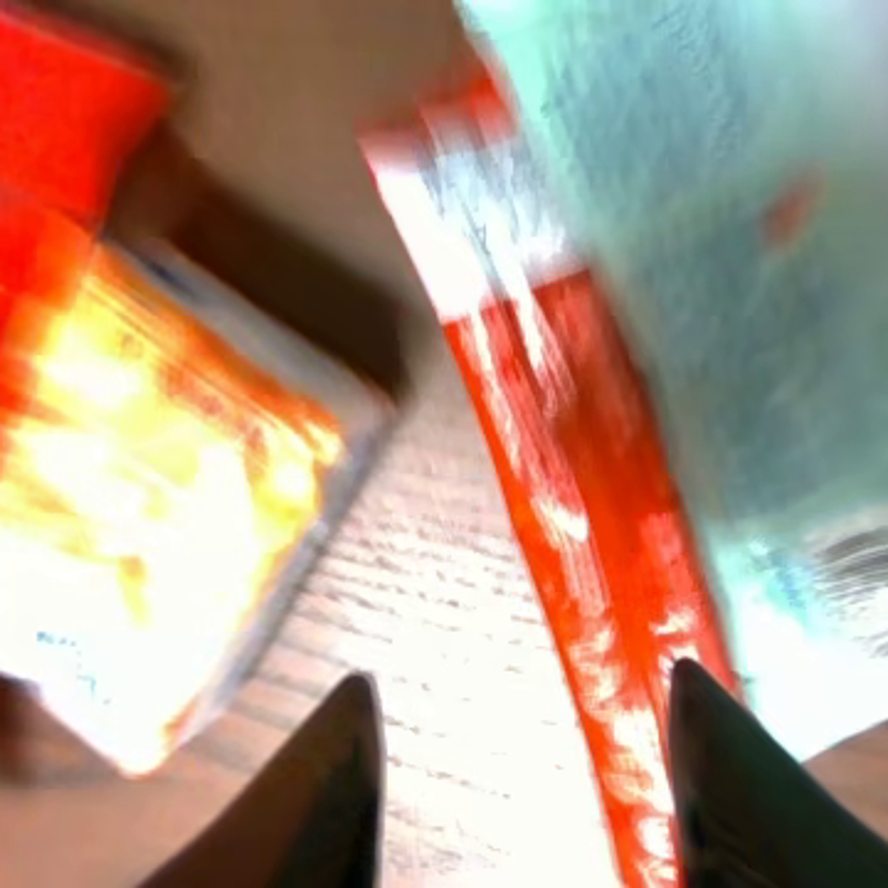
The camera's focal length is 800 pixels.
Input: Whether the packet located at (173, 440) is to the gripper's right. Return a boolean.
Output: false
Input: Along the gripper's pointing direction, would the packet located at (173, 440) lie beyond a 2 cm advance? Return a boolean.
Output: true
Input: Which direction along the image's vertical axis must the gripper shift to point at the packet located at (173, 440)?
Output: up
